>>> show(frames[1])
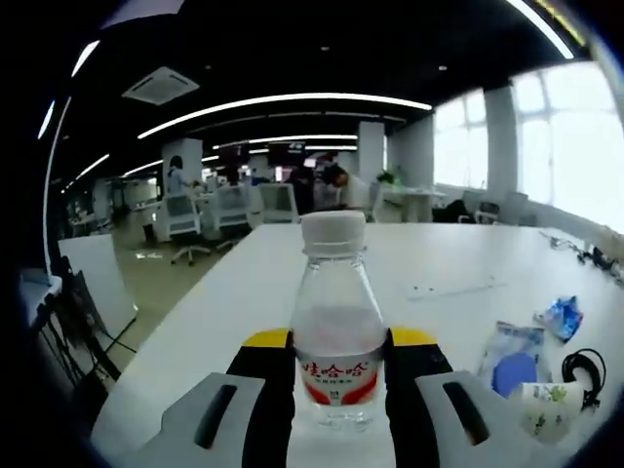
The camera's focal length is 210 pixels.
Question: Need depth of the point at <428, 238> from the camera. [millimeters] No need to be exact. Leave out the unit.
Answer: 718

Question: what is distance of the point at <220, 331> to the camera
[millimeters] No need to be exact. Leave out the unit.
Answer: 265

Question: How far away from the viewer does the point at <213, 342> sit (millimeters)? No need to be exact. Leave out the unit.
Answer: 237

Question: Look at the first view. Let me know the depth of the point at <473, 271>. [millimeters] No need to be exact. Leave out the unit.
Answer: 446

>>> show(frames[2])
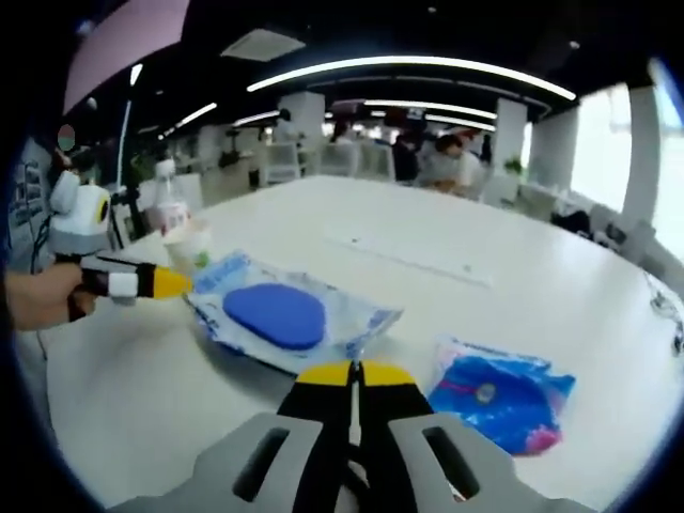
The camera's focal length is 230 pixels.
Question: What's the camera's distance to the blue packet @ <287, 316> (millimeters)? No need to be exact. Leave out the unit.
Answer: 186

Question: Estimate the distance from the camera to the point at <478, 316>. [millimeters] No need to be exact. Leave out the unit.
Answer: 233

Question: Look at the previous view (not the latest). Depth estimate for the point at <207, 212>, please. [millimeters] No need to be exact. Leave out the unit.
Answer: 2334

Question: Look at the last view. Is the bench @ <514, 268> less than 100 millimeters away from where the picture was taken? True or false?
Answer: False

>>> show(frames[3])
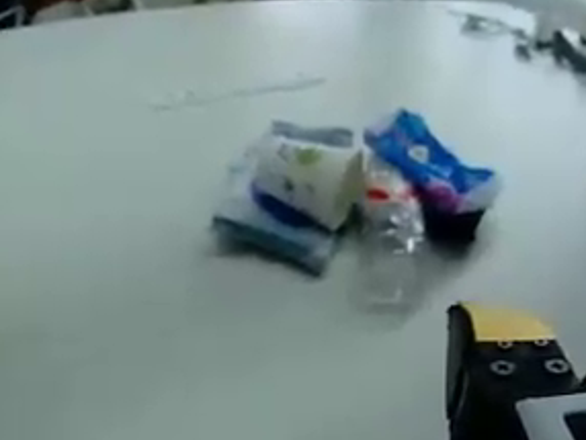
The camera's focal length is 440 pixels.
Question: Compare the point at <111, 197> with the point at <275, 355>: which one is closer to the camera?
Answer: point at <275, 355>

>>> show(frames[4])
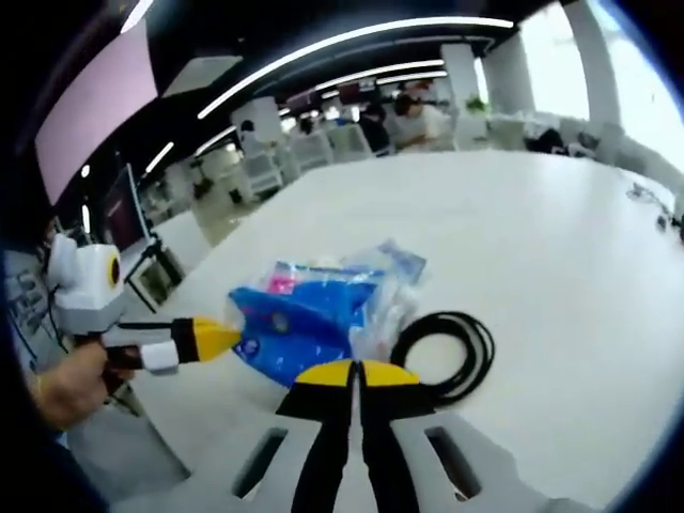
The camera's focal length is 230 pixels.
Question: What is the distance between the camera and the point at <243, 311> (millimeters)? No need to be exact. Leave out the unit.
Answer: 179

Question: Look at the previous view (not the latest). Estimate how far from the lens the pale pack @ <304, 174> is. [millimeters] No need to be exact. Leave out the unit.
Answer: 373

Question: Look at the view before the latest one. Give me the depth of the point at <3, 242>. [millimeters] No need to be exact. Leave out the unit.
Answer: 332

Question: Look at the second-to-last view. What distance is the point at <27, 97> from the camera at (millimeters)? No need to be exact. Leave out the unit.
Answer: 554

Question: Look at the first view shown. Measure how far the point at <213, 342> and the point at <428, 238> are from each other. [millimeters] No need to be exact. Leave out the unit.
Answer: 733

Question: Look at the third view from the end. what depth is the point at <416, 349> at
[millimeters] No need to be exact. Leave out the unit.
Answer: 197

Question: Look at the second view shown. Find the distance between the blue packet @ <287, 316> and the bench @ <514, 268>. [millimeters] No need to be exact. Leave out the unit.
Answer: 377

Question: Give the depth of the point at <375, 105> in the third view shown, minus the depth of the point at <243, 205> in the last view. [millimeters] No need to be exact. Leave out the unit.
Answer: -3449

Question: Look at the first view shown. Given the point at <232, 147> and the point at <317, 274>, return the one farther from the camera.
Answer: point at <232, 147>

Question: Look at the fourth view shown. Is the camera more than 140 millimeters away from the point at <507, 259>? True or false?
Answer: True

